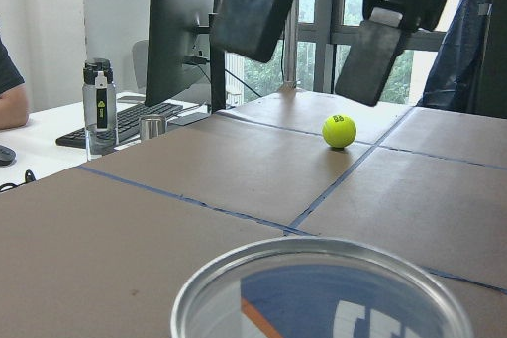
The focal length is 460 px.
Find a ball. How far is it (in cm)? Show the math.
Position in the image: (340, 127)
Endpoints: (339, 114), (339, 148)
Size in the image = 148 - 114 = 34 px
Actual size ~ 6.5 cm
Depth = focal length * actual size / size in the image = 460 * 6.5 / 34 = 87.9 cm
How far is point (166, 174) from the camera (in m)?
0.751
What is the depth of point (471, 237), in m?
0.589
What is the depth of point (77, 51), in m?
2.228
